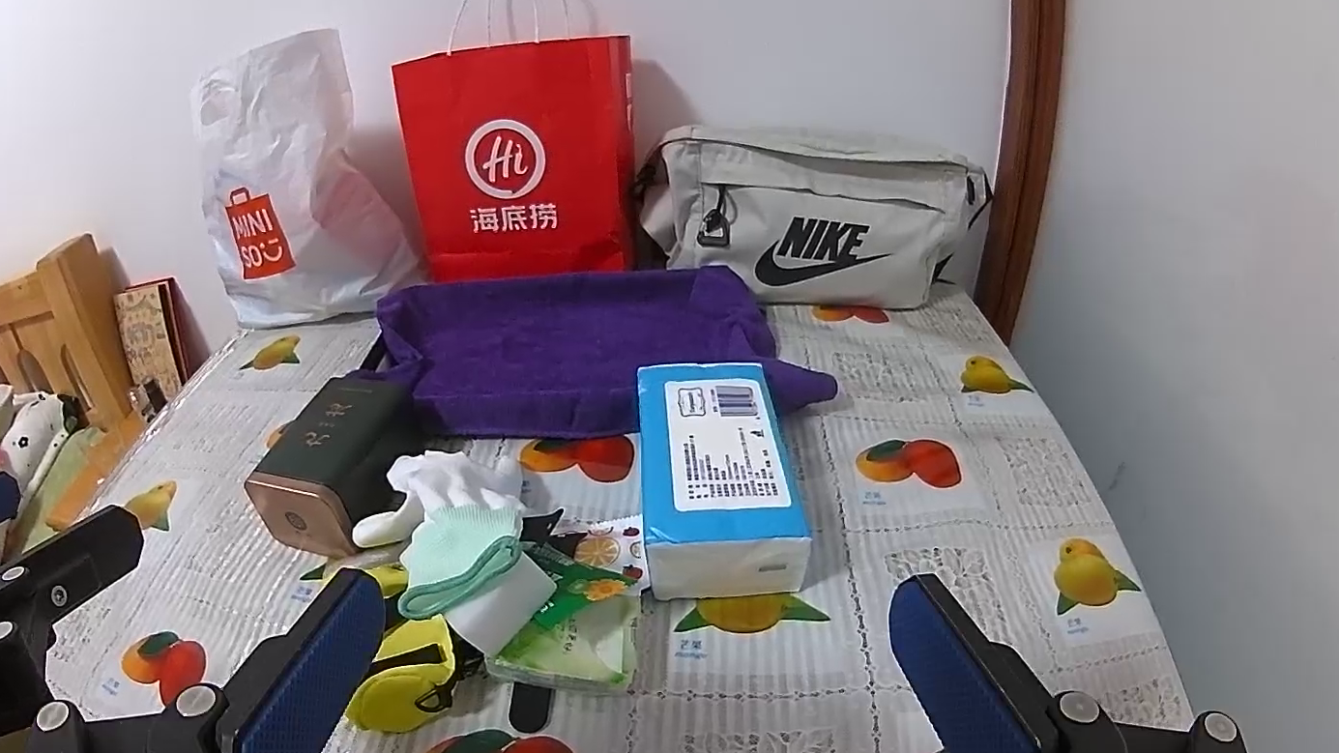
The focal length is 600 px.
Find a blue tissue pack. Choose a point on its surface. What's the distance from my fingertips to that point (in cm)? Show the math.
Where the fingertips would meet: at (642, 568), depth ≈ 12.9 cm
Blue tissue pack: at (724, 530), depth ≈ 30.4 cm
Ahead = object depth − fingertip depth = 30.4 − 12.9 = 17.5 cm
Right of the fingertips ≈ 4.4 cm
Down from the fingertips ≈ 2.9 cm
Distance = √(ahead² + right² + down²) = √(17.5² + 4.4² + 2.9²) = 18.3 cm
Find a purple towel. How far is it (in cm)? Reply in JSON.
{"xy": [541, 355], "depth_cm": 54.1}
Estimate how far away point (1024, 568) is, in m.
0.33
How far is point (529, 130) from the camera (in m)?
0.54
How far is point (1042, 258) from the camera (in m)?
0.63
